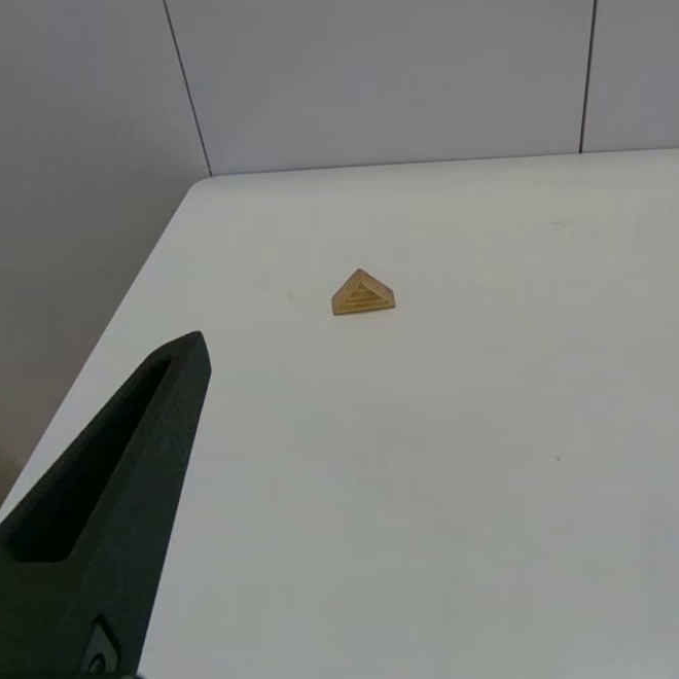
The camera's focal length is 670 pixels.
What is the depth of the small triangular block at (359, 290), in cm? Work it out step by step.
Real size ≈ 4.2 cm
Endpoints: (333, 294), (387, 287)
Size in the image = √((387 − 333)² + (294 − 287)²) = 54 px
Distance from the camera = focal length × real size ÷ size in the image = 670 × 4.2 ÷ 54 = 52.1 cm
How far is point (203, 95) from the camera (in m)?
0.664
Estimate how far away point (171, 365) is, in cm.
10.7
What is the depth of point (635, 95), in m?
0.667
